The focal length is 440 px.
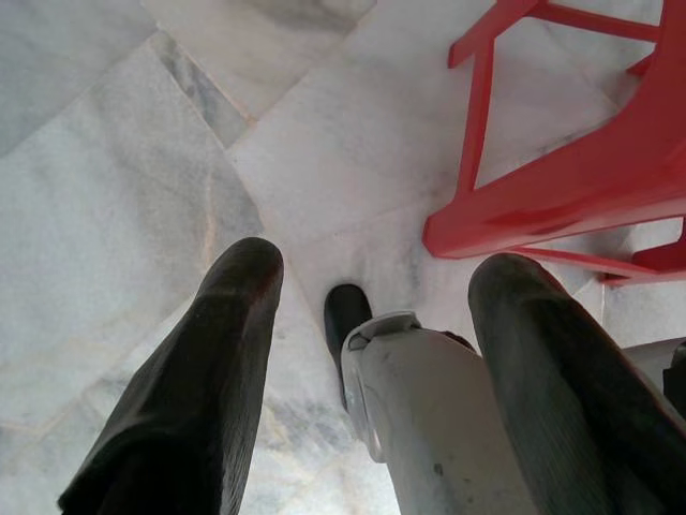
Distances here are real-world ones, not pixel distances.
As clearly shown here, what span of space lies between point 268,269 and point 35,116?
0.730m

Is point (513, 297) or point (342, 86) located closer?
point (513, 297)

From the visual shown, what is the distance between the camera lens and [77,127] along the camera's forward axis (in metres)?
0.643

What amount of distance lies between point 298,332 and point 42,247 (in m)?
0.396

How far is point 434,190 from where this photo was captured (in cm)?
66.5

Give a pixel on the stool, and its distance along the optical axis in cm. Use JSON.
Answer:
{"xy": [557, 192], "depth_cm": 36.5}

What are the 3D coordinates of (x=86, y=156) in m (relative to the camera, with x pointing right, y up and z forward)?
(-0.382, 0.149, 0.643)

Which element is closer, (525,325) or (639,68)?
(525,325)

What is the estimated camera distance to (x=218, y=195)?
649mm

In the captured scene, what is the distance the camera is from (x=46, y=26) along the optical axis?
2.112 ft

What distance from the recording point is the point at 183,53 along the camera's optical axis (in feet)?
2.138

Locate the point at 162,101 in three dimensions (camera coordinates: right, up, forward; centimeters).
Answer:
(-27.1, 23.1, 64.9)

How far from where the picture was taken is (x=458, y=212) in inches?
21.74

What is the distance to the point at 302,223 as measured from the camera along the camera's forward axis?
654 millimetres

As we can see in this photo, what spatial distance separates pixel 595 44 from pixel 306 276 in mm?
588

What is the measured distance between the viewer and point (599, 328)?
0.230 ft

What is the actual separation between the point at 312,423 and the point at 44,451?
39.1cm
